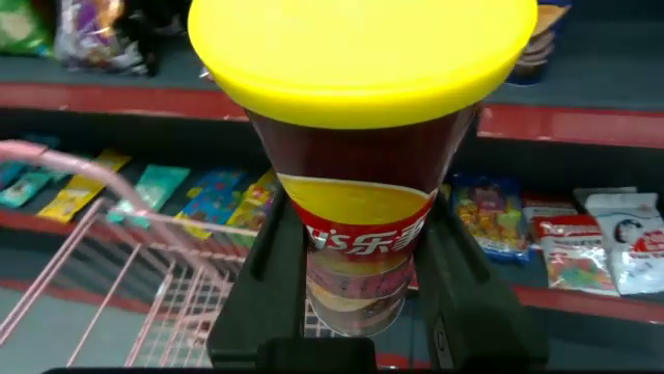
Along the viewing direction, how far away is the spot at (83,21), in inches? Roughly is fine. 22 in.
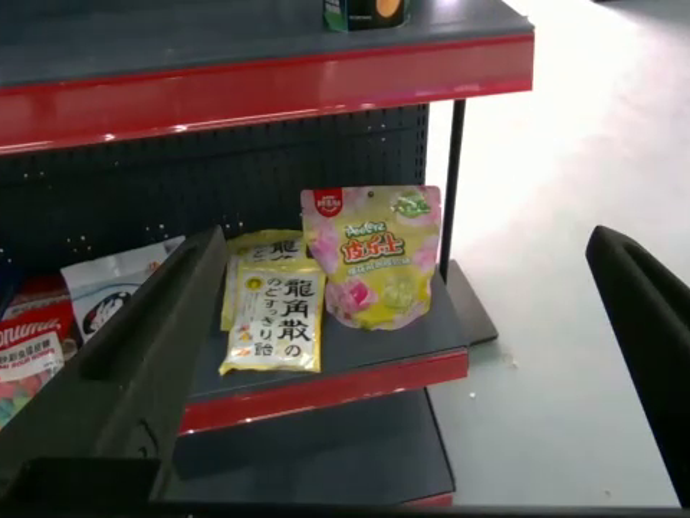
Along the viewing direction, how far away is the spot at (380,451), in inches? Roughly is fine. 38 in.
